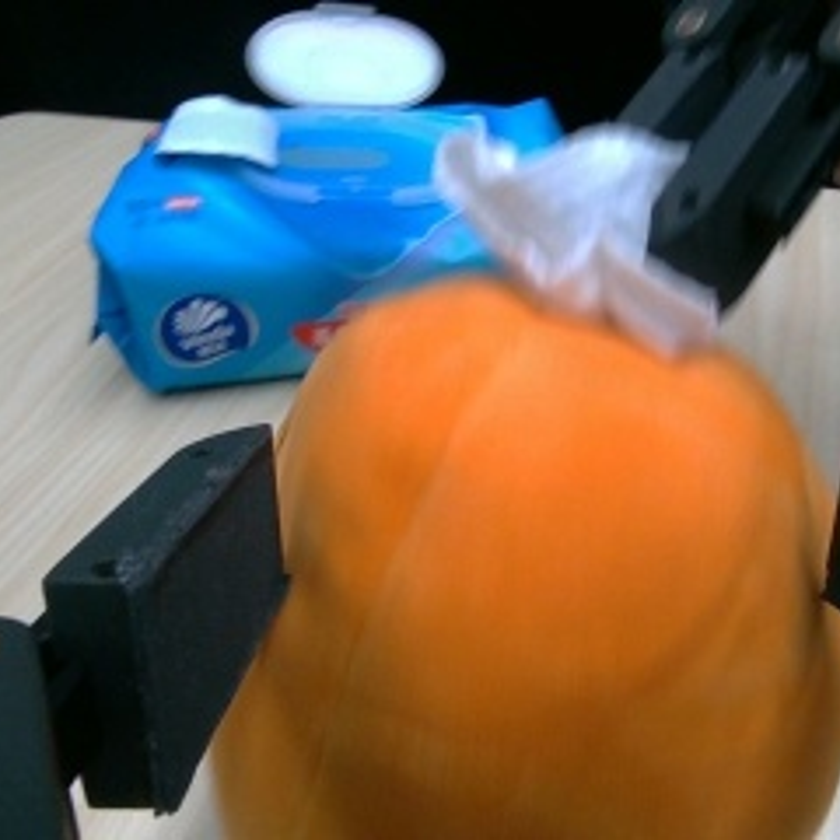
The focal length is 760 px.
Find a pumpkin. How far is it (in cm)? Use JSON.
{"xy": [537, 579], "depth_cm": 9.3}
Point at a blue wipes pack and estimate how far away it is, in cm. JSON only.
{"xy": [274, 246], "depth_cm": 26.9}
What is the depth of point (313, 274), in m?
0.271
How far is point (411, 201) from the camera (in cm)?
28.6
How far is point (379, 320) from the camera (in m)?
0.099
